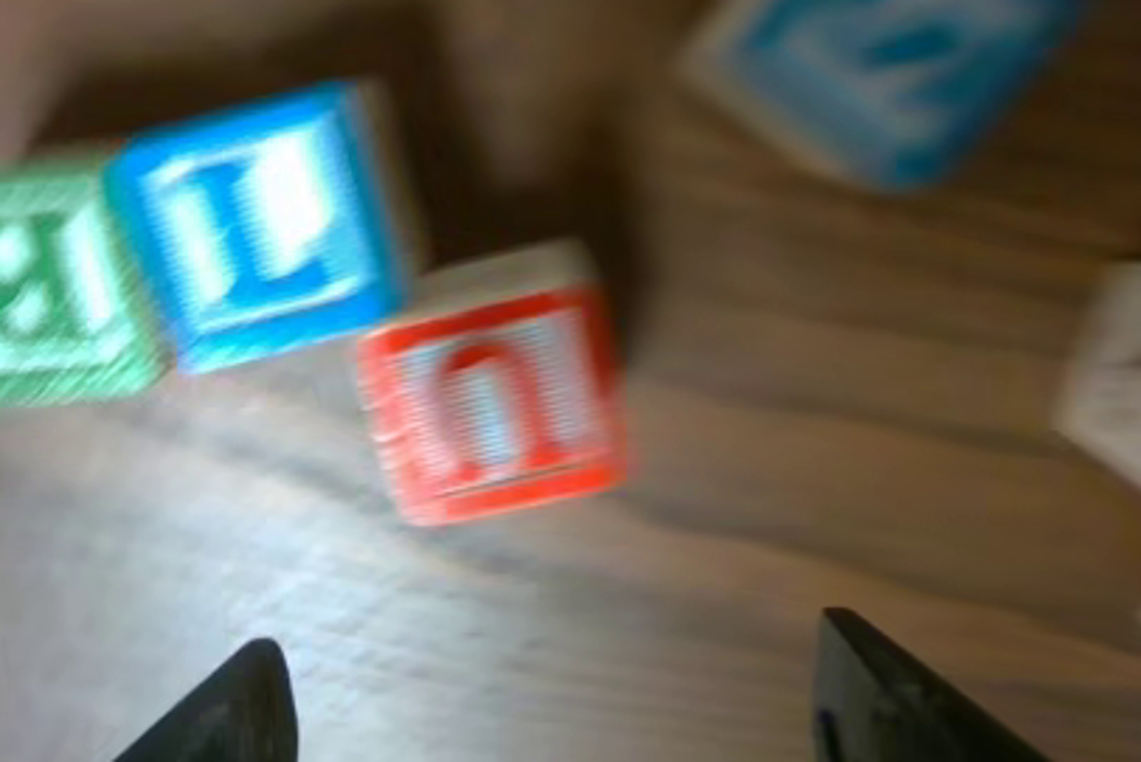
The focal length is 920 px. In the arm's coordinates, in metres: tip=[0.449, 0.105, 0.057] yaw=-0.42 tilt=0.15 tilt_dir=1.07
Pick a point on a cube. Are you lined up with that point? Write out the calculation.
Cube: at (490, 397)
Where the gripper would land: (525, 466)
Error right in the image ≈ -0.005 m
Error up in the image ≈ 0.021 m
Image right, in the arm's axes = (cos(yaw), sin(yaw)) = (cos(-0.42), sin(-0.42)) = (0.913, -0.408)
Image up, in the arm's axes = (-sin(yaw), cos(yaw)) = (0.408, 0.913)
Move = error right × image right + error up × image up = -0.005 × (0.913, -0.408) + 0.021 × (0.408, 0.913) = (0.004, 0.021) m
Goal = tip + move = (0.449, 0.105) + (0.004, 0.021) = (0.453, 0.126) m
Length of the move = √(0.004² + 0.021²) = 0.021 m
Lined up (within 0.02 m)? 0.021 ≥ 0.02, so no
